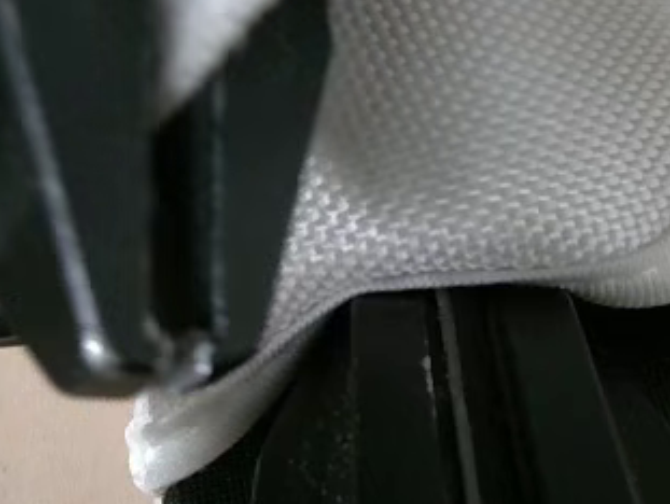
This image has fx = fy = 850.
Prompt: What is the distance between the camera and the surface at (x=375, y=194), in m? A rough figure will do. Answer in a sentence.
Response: I'd say 0.07 m.

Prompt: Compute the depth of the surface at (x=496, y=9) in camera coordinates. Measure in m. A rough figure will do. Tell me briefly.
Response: Around 0.08 m.

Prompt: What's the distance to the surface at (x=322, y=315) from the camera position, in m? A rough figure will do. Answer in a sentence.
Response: It's about 0.07 m away.

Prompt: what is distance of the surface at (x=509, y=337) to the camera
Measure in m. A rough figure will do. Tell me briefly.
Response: 0.07 m from the camera.

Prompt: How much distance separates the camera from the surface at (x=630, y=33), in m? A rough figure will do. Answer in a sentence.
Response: The surface at (x=630, y=33) sits about 0.08 m away.

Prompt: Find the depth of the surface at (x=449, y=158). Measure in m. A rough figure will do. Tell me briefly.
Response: 0.07 m from the camera.

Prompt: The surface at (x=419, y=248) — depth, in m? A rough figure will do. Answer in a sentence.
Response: It's roughly 0.07 m from the lens.

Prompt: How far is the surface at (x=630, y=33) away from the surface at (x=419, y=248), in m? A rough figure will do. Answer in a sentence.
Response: I'd say 0.03 m.

